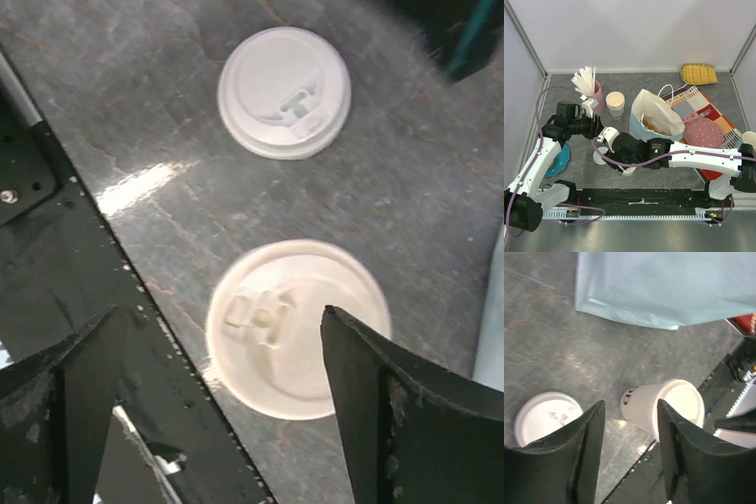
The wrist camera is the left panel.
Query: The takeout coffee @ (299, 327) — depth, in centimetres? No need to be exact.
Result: 22
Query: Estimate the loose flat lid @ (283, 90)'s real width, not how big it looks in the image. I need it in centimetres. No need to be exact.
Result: 9
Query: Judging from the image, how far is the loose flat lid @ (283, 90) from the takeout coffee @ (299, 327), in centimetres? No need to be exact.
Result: 17
